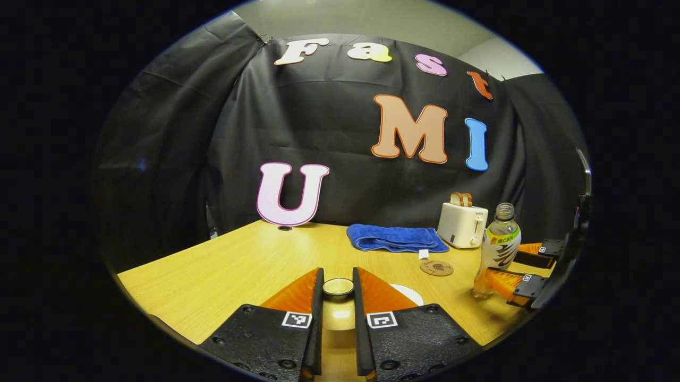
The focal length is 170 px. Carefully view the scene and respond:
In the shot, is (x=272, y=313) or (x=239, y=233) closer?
(x=272, y=313)

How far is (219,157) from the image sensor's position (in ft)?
1.952

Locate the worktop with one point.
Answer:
(212, 276)

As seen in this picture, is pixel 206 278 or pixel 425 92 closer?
pixel 206 278

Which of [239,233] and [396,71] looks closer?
[239,233]

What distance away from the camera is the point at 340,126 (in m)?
0.658

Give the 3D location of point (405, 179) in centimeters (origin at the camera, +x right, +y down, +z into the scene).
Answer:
(27.2, -7.2, 65.2)

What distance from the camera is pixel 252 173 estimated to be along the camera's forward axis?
683mm

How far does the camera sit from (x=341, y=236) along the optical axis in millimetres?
586

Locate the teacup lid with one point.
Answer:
(338, 287)

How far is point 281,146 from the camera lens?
0.691 metres

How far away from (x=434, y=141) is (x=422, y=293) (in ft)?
2.134

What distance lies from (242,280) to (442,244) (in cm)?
58.2

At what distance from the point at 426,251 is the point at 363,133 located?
1.790 ft

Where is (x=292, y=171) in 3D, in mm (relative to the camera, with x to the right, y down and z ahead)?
(-195, -115, 705)

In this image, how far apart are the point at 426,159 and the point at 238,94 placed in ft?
3.091

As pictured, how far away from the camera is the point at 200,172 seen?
21.90 inches

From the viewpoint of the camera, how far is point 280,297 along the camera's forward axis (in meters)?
0.086

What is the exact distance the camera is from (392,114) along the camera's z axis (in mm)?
616
